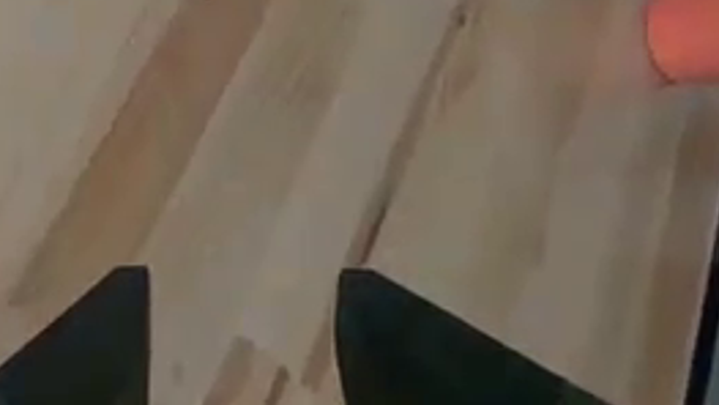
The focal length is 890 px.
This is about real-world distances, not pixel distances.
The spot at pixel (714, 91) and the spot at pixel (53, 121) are 431 mm apart.
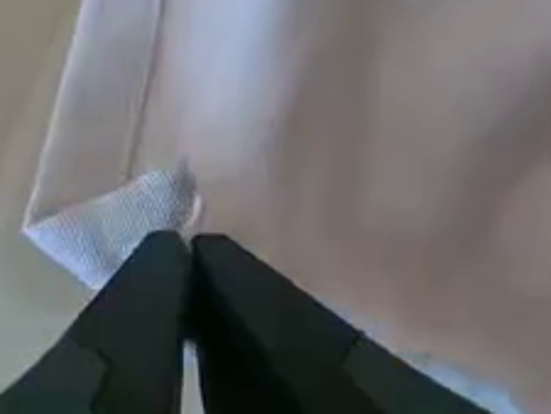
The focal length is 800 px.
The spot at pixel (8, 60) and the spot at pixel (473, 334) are 101 mm apart.
